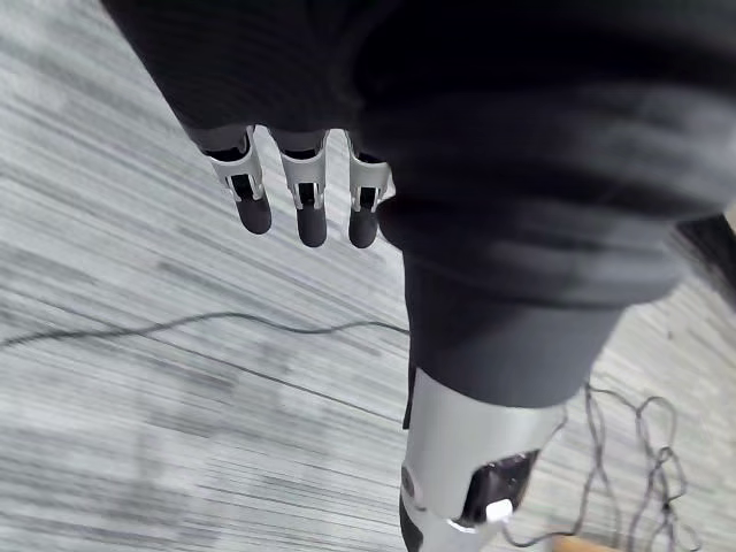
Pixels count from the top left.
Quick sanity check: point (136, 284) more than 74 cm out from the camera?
No
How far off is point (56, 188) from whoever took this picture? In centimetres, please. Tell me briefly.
Point (56, 188) lies at roughly 47.1 cm from the camera.
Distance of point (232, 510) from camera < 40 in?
Yes
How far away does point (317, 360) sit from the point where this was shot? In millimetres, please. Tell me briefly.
Relative to the camera, point (317, 360) sits at a depth of 577 mm.
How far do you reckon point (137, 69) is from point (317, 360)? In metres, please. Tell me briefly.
The vector from point (137, 69) to point (317, 360) has a length of 0.552 m.
